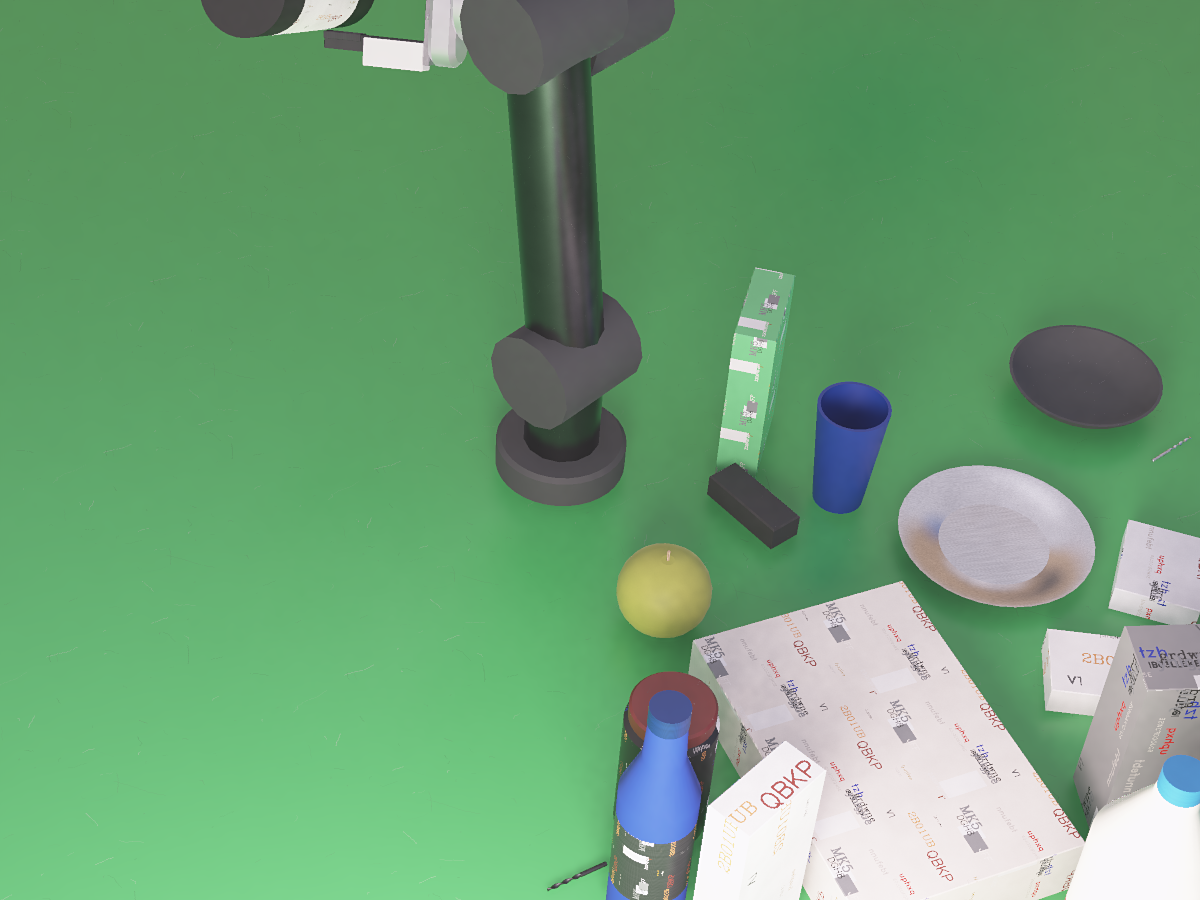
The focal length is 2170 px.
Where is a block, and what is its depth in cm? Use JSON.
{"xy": [753, 505], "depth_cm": 193.4}
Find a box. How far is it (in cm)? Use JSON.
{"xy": [755, 370], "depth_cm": 190.2}
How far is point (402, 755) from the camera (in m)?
1.738
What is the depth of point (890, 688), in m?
1.745
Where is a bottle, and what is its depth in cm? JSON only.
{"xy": [656, 809], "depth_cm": 153.0}
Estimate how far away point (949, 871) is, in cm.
161.9
